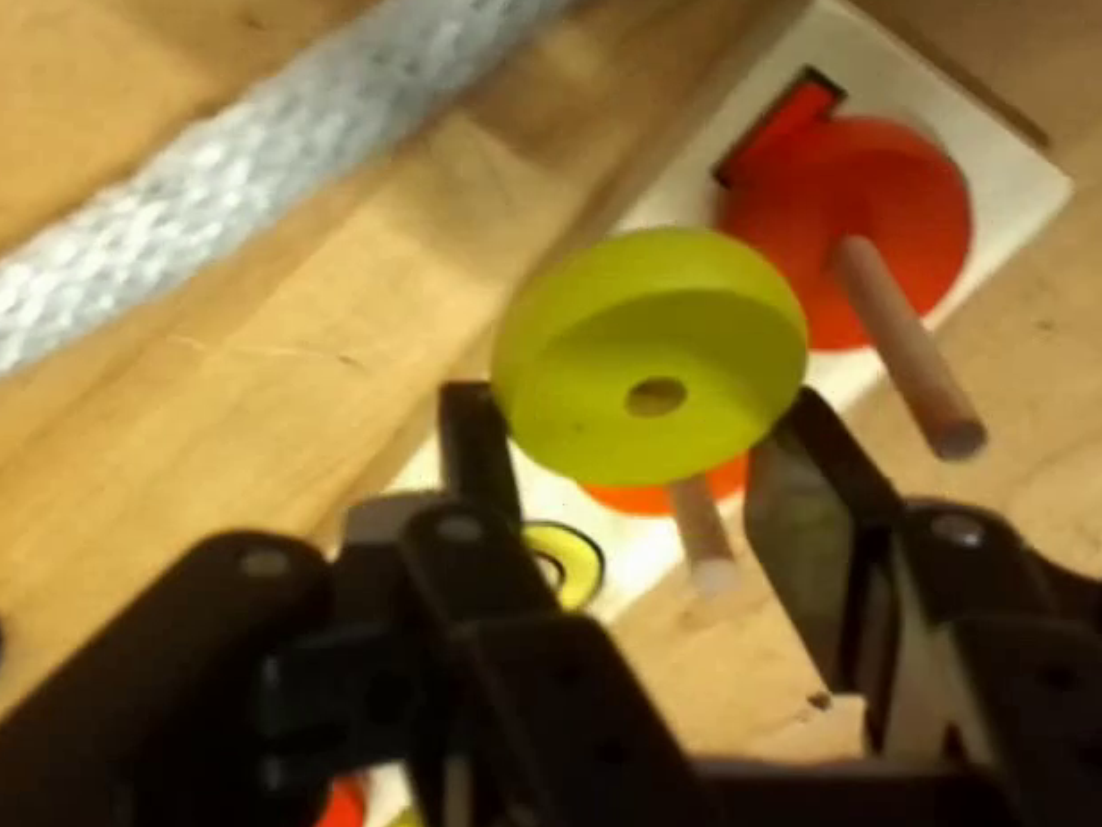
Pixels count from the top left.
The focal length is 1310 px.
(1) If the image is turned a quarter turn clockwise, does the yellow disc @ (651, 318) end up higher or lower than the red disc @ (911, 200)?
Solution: Higher.
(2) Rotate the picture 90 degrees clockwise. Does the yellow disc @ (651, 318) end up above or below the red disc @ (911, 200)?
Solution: Above.
